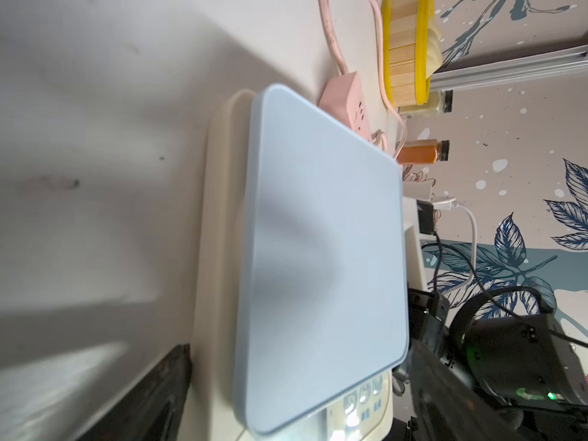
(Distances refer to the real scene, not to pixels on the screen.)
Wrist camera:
Prompt: Judging from the image, how far is the spot at (x=268, y=192) from the spot at (x=519, y=123)?
Response: About 83.2 centimetres.

Prompt: Now find how far the spot at (x=455, y=293) is from the spot at (x=150, y=262).
Response: Roughly 83.1 centimetres in a straight line.

Prompt: Camera-to-spot at (x=519, y=123) range?
Response: 63.2 centimetres or so.

Prompt: What is the depth value of the spot at (x=268, y=192)?
Response: Depth: 9.3 centimetres.

Prompt: whether the spot at (x=455, y=293) is farther from the viewer than the spot at (x=142, y=60)
Write 1 for yes and 0 for no.
Response: 1

Prompt: Not the pixel distance, the real one: how far is the spot at (x=142, y=60) from the spot at (x=3, y=333)?
Response: Roughly 8.4 centimetres in a straight line.

Prompt: Which of the spot at (x=3, y=333) and the spot at (x=150, y=262) is the camera farther from?
Response: That would be the spot at (x=150, y=262).

